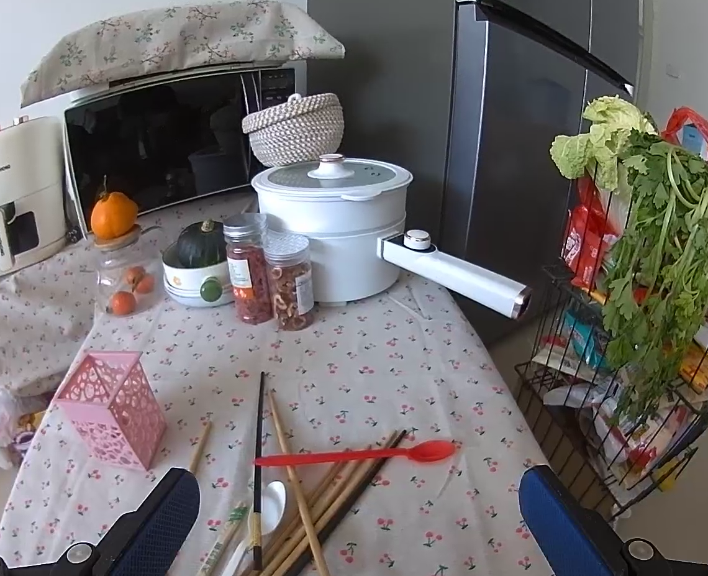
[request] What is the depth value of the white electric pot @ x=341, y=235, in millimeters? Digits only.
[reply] 499
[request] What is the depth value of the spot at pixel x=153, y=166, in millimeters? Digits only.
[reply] 616
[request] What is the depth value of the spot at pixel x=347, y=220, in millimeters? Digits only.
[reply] 489
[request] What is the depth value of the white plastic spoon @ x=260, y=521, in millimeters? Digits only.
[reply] 259
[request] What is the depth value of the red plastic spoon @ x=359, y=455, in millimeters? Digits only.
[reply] 324
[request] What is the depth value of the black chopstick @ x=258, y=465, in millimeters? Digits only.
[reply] 313
